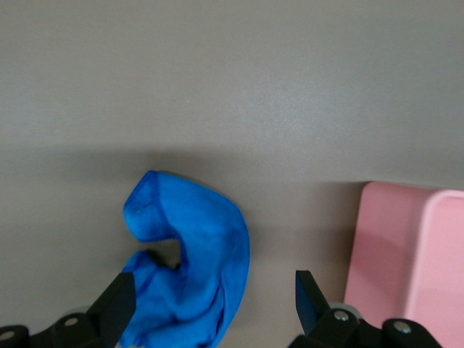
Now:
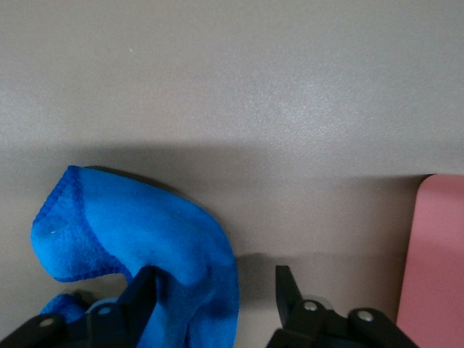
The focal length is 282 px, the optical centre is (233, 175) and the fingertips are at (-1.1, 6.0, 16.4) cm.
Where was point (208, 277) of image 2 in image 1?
[233, 239]
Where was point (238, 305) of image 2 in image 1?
[249, 260]
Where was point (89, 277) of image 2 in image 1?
[158, 239]
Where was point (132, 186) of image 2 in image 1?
[188, 185]
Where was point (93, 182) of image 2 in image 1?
[165, 181]
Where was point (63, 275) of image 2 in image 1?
[143, 237]
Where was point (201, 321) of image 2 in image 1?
[227, 267]
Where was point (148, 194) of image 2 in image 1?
[198, 189]
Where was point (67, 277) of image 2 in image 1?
[145, 239]
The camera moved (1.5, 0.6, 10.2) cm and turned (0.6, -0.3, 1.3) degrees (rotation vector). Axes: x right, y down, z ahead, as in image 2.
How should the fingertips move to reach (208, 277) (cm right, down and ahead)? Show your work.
Match in image 1: (233, 239)
Lens distortion: small
With the camera's turn undone = (233, 239) rotated by (-0.6, 0.3, -1.3) degrees = (236, 242)
Shift in y = 242 - 277 = -35 px
Pixels from centre = 242 - 175 = 67 px
Depth = (focal length · move down - pixels from centre · move ahead) / shift = (282 · 0.6 - 67 · 10.2) / (-35) = (169.2 - 683.4) / (-35) = -514.2 / (-35) = 14.7 cm
Right of the camera = (x - centre x) · depth / focal length = (208 - 233) · 14.7 / 282 = -1.3 cm
Down from the camera = (y - centre y) · depth / focal length = (277 - 175) · 14.7 / 282 = 5.3 cm
Offset = (right, down, depth) - fingertips = (-1.3, 5.3, 14.7) - (-1.1, 6.0, 16.4) = (-0.2, -0.7, -1.7) cm
Is that point where the fingertips would close? yes
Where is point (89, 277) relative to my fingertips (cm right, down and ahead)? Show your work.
Match in image 1: (158, 239)
Lens distortion: small
With the camera's turn undone = (158, 239) rotated by (-0.6, 0.3, -1.3) degrees = (161, 244)
Shift in x = 161 - 89 = 72 px
Pixels from centre = 161 - 233 = -72 px
Depth = (focal length · move right - pixels from centre · move ahead) / shift = (282 · 1.5 - (-72) · 10.2) / 72 = (423 - (-734.4)) / 72 = 1157.4 / 72 = 16.1 cm
Right of the camera = (x - centre x) · depth / focal length = (89 - 233) · 16.1 / 282 = -8.2 cm
Down from the camera = (y - centre y) · depth / focal length = (277 - 175) · 16.1 / 282 = 5.8 cm
Offset = (right, down, depth) - fingertips = (-8.2, 5.8, 16.1) - (-1.1, 6.0, 16.4) = (-7.1, -0.2, -0.3) cm
Is that point where the fingertips would close? no
